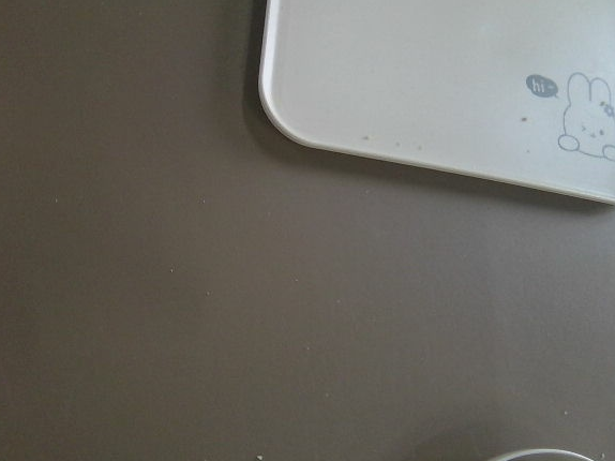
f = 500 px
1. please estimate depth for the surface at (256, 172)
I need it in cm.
27.7 centimetres
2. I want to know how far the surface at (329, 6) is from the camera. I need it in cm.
30.4 centimetres
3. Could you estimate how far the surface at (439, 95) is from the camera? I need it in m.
0.321 metres
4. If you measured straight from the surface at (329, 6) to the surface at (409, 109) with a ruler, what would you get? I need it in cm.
7.9 centimetres
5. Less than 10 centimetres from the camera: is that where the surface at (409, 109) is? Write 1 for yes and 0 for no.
0
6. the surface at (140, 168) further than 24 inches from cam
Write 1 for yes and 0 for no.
0
